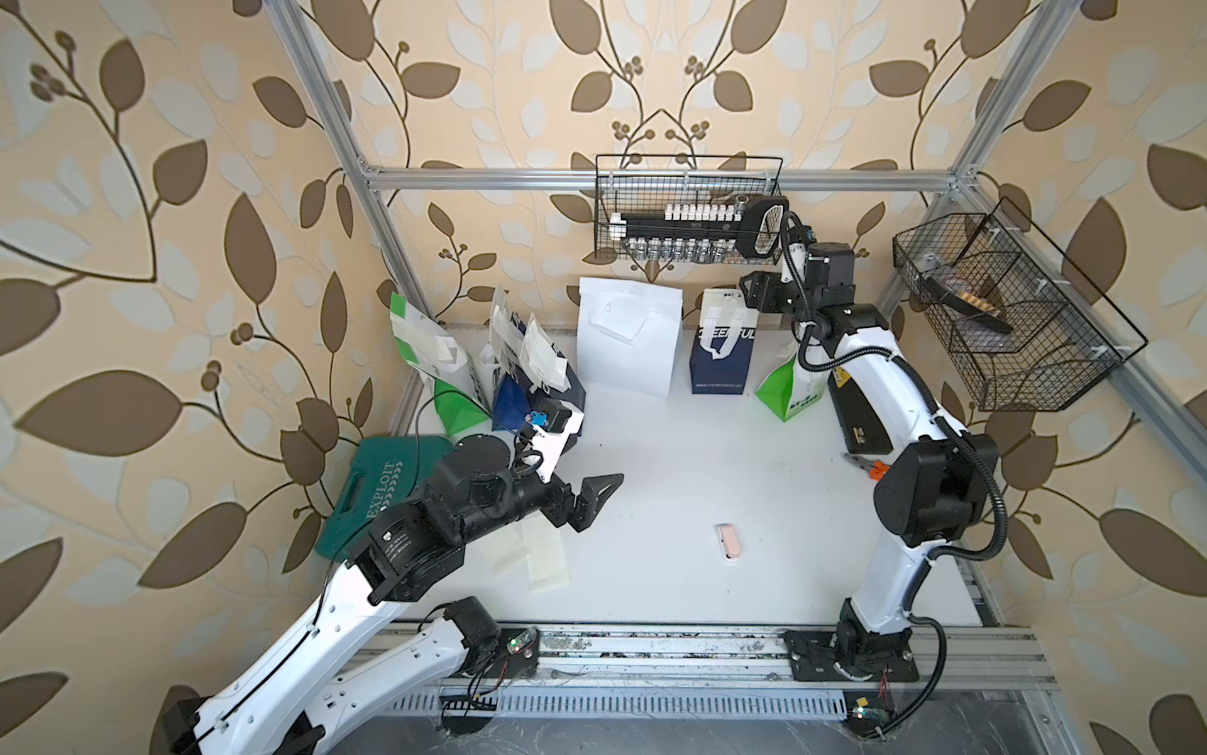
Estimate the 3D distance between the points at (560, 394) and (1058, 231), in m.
0.873
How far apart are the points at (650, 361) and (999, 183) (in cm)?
72.7
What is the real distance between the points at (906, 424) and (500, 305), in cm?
73.4
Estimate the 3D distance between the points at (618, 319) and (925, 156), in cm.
68.5
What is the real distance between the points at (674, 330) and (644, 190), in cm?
29.3
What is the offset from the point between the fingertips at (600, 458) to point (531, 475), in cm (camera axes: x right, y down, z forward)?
-7.6, 0.4, -9.1
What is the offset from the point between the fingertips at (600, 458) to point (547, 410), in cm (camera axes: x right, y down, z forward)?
-5.5, -7.4, -11.0
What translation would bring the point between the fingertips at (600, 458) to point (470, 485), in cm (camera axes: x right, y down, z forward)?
-11.6, -0.8, -18.6
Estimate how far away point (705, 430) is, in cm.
106.7
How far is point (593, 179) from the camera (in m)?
0.912
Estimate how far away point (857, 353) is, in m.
0.587
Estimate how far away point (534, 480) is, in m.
0.538
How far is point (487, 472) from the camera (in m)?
0.441
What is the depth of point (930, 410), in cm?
52.5
